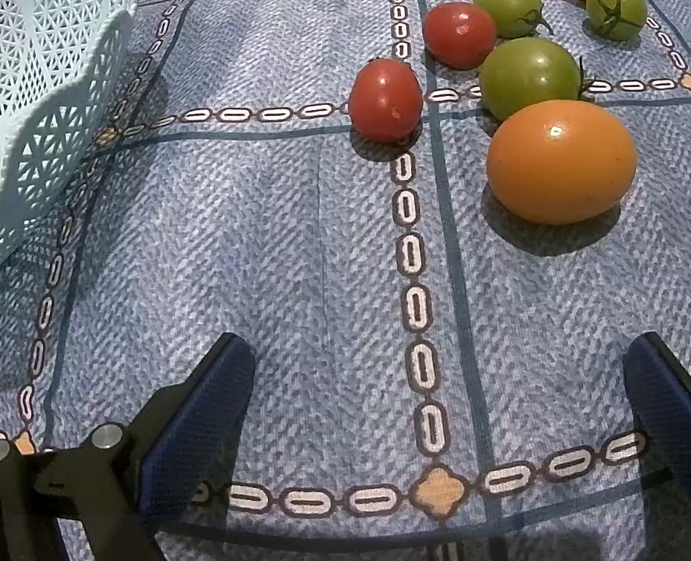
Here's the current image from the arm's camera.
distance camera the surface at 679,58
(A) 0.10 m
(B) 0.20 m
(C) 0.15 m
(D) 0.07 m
C

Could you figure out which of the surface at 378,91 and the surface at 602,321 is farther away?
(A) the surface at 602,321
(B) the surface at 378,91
B

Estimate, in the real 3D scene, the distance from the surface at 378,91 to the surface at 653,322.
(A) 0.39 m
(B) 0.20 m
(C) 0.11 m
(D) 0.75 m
C

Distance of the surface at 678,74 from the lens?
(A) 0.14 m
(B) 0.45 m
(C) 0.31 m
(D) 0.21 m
A

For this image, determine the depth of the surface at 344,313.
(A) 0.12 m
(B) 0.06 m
A

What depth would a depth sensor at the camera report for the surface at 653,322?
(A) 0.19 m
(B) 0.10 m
B

